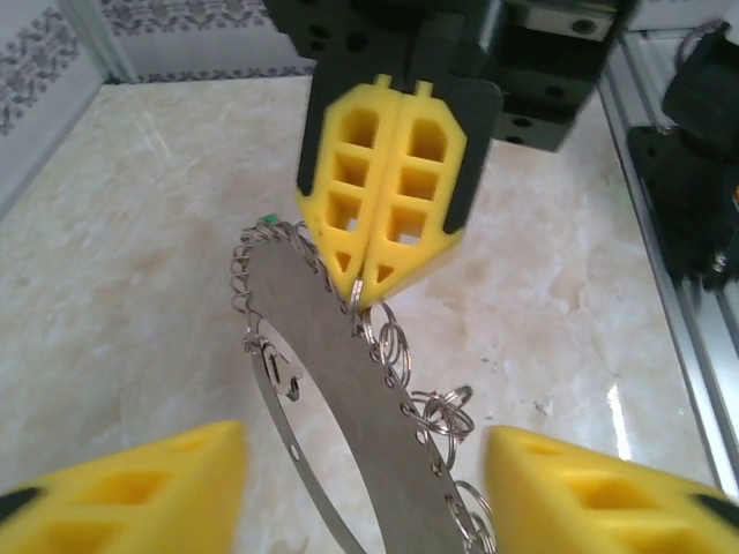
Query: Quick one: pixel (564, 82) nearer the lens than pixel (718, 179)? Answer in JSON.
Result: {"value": true}
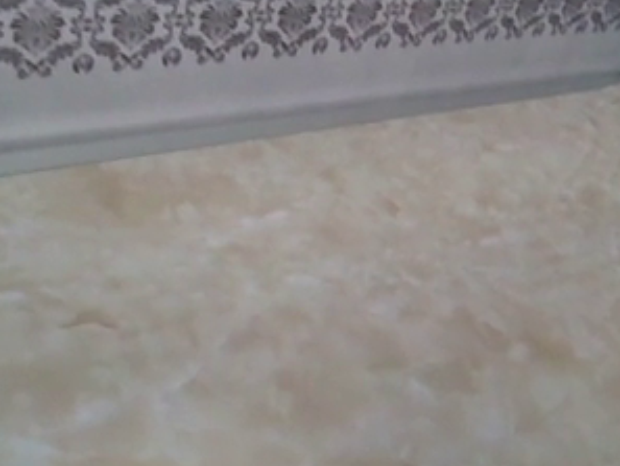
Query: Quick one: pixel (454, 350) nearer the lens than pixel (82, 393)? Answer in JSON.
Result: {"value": false}
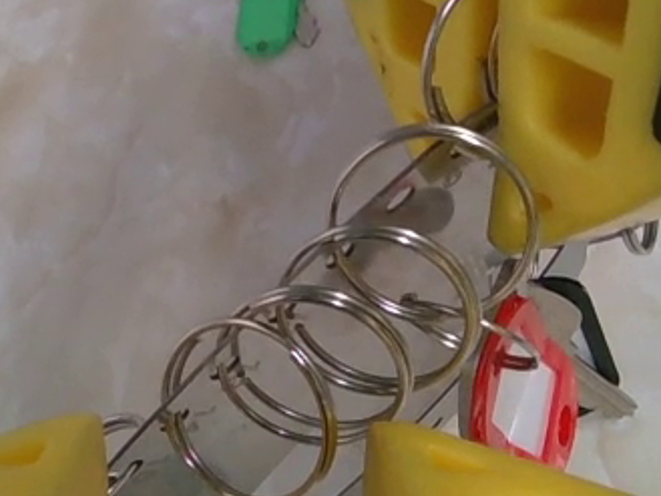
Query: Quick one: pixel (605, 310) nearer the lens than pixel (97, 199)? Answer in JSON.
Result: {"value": true}
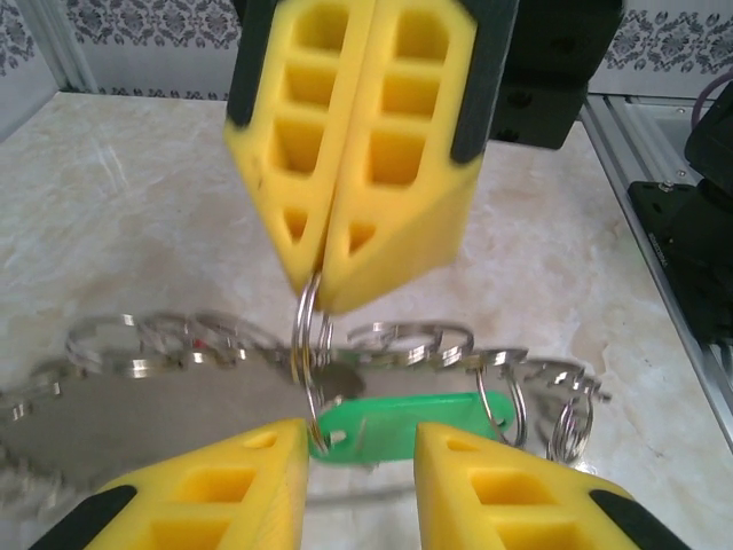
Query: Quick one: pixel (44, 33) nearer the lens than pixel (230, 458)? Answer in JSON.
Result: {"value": false}
